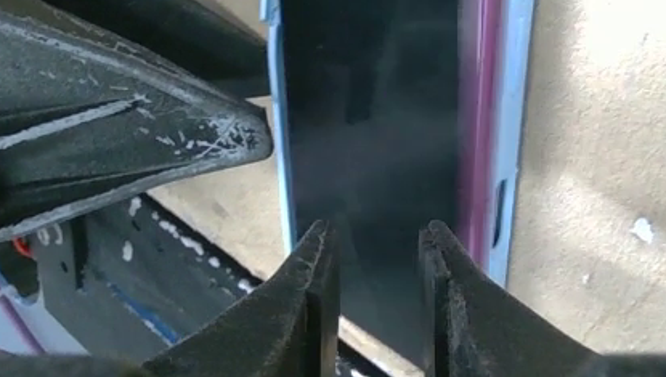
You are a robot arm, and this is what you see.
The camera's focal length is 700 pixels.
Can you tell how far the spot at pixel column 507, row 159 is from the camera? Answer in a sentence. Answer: It's roughly 15.9 centimetres from the lens.
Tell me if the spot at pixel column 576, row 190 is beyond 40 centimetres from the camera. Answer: no
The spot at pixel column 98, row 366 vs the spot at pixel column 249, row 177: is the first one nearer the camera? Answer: yes
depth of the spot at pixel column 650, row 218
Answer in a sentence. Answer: It's roughly 15.1 centimetres from the lens.
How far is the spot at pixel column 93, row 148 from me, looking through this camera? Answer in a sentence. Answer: It's about 17.7 centimetres away.
